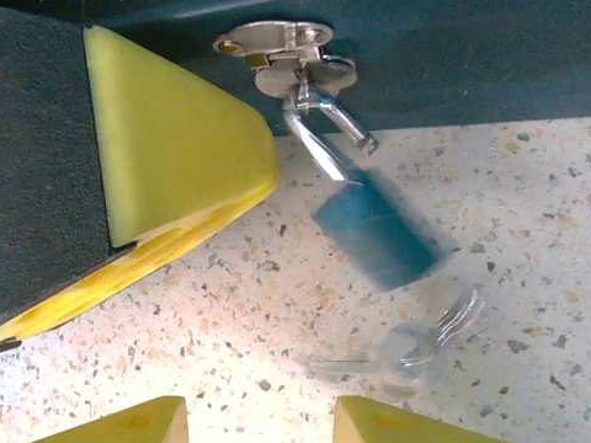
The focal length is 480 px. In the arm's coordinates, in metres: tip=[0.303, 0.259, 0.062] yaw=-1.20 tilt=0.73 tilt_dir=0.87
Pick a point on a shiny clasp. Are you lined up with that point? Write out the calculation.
Shiny clasp: at (276, 41)
Going straight down, the gripper lands at: (329, 387)
Error right in the image ≈ 0.010 m, ignoring height (the point only appears left of the landing spot because of the viewpoint)
Error up in the image ≈ 0.068 m
Image right, in the arm's axes = (cos(yaw), sin(yaw)) = (cos(-1.20), sin(-1.20)) = (0.362, -0.932)
Image up, in the arm's axes = (-sin(yaw), cos(yaw)) = (0.932, 0.362)
Move = error right × image right + error up × image up = 0.010 × (0.362, -0.932) + 0.068 × (0.932, 0.362) = (0.067, 0.015) m
Target = tip + move = (0.303, 0.259) + (0.067, 0.015) = (0.370, 0.274) m
Length of the move = √(0.067² + 0.015²) = 0.069 m
Lined up (within 0.02 m)? 0.069 ≥ 0.02, so no
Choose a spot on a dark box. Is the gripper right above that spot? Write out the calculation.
Dark box: at (546, 52)
Going straight down, the gripper lands at: (329, 387)
Error right in the image ≈ 0.055 m
Error up in the image ≈ 0.068 m
Image right, in the arm's axes = (cos(yaw), sin(yaw)) = (cos(-1.20), sin(-1.20)) = (0.362, -0.932)
Image up, in the arm's axes = (-sin(yaw), cos(yaw)) = (0.932, 0.362)
Move = error right × image right + error up × image up = 0.055 × (0.362, -0.932) + 0.068 × (0.932, 0.362) = (0.083, -0.027) m
Target = tip + move = (0.303, 0.259) + (0.083, -0.027) = (0.386, 0.232) m
Length of the move = √(0.083² + (-0.027)²) = 0.087 m
Lined up (within 0.02 m)? 0.087 ≥ 0.02, so no
